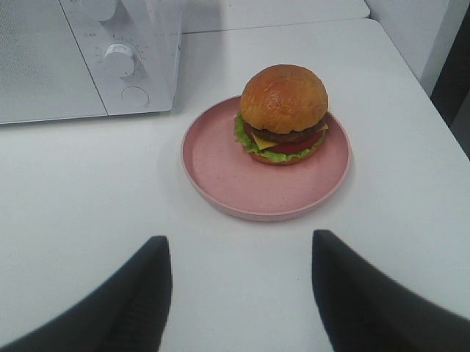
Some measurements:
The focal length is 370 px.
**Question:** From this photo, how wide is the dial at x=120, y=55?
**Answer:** 38 mm.

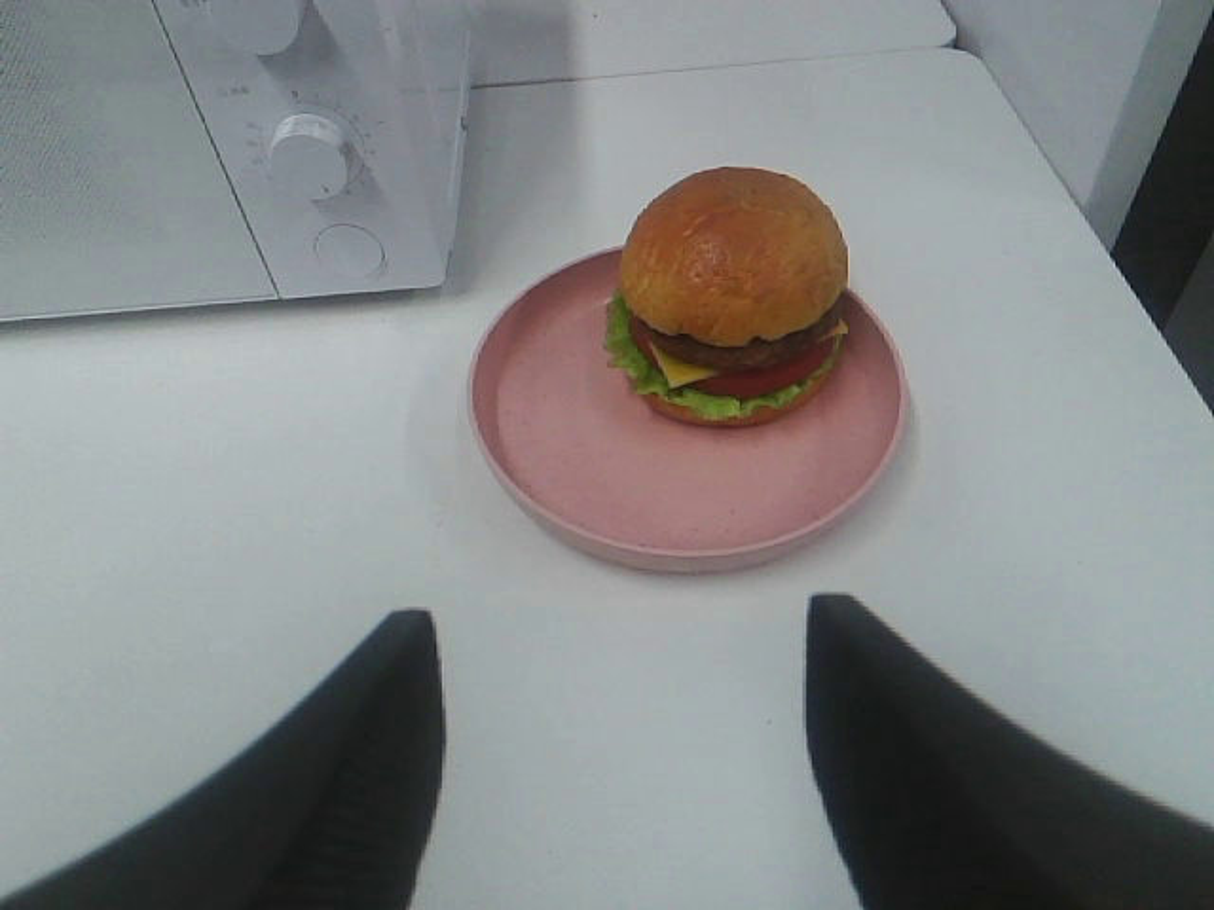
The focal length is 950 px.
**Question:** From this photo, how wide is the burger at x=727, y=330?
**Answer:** 102 mm.

